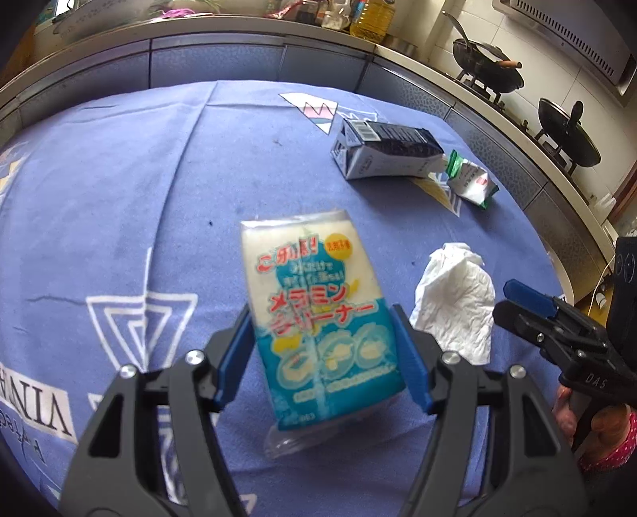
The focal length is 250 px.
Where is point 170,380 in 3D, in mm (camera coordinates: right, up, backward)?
(-50, -42, -60)

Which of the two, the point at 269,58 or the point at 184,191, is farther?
the point at 269,58

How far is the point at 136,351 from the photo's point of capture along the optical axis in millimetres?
99

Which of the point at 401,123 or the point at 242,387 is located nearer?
the point at 242,387

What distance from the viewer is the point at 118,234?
13.1 cm

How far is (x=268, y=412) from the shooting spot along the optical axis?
0.106m

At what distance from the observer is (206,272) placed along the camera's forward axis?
0.141m

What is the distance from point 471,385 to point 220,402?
81 mm

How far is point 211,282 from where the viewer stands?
0.138 metres

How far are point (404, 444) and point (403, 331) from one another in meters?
0.087

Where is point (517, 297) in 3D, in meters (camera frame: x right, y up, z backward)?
(0.181, -0.042, -0.173)

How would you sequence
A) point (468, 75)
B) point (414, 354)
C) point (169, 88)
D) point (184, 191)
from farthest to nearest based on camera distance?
1. point (468, 75)
2. point (169, 88)
3. point (184, 191)
4. point (414, 354)

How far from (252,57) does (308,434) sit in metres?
0.779

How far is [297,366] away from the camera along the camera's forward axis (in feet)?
0.297

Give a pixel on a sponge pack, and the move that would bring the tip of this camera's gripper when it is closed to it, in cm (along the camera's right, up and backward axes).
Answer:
(319, 318), offset (-0.1, 0.7, 3.0)

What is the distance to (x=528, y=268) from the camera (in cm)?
25.6

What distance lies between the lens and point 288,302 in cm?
10.1

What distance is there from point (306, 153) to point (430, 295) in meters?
0.180
